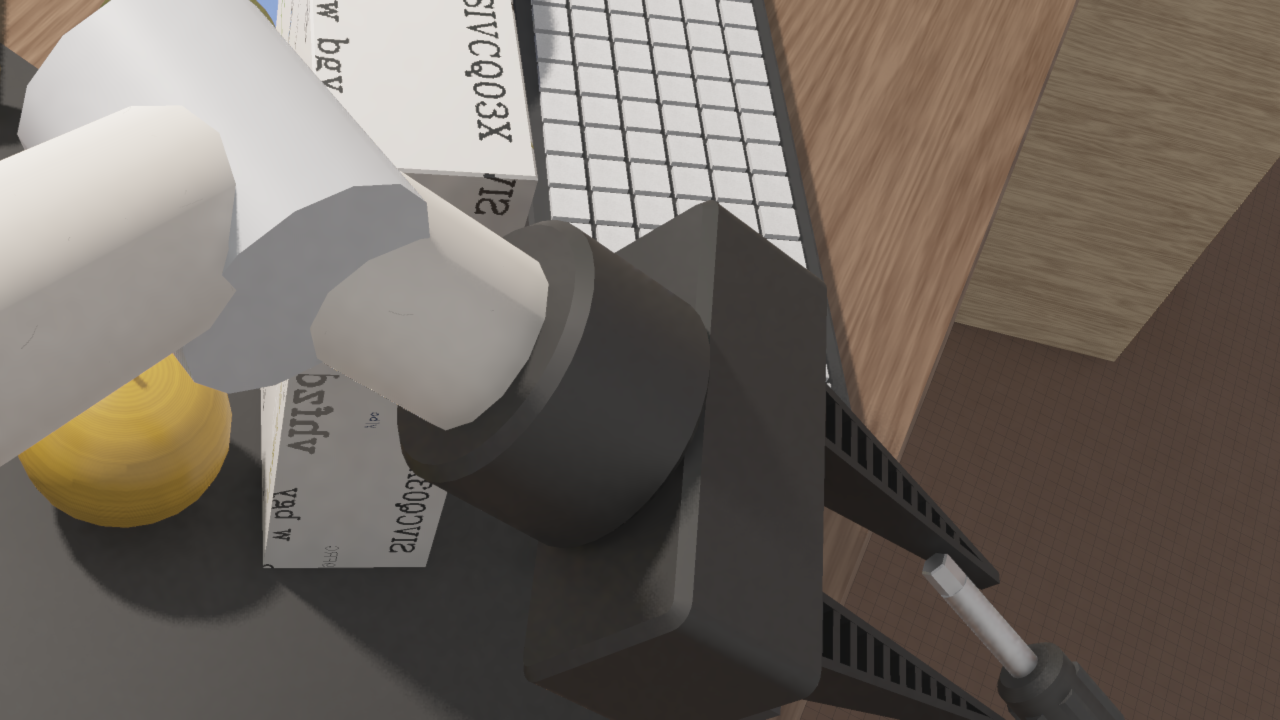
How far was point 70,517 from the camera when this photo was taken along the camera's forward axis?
579mm

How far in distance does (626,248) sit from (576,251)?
0.231ft

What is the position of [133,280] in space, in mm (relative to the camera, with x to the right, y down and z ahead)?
(-86, -14, 279)

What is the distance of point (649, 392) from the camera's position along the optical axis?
36.5 cm

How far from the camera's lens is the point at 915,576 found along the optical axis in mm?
1626

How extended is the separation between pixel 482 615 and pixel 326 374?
0.140 m

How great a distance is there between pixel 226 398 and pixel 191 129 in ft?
0.897

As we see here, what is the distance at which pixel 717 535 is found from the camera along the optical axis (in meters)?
0.369

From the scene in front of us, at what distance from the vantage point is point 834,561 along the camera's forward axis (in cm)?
64.9

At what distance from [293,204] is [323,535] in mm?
285

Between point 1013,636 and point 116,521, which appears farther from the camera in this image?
point 116,521

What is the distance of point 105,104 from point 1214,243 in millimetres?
1898

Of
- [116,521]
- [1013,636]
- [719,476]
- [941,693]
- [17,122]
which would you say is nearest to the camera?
[719,476]

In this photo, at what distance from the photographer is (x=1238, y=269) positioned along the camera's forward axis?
6.603 ft

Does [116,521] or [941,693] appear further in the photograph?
[116,521]

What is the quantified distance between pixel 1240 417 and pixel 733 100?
1286mm

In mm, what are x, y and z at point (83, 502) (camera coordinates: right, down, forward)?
(-184, 47, 543)

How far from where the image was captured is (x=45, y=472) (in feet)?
1.774

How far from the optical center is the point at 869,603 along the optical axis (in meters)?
1.594

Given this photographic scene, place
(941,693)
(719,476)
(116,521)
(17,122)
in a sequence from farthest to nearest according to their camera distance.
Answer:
(17,122), (116,521), (941,693), (719,476)

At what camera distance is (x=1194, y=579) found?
1.711 meters

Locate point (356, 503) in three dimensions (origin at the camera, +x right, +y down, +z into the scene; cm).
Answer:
(-9.6, 4.9, 55.7)

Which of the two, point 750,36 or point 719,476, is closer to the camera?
point 719,476
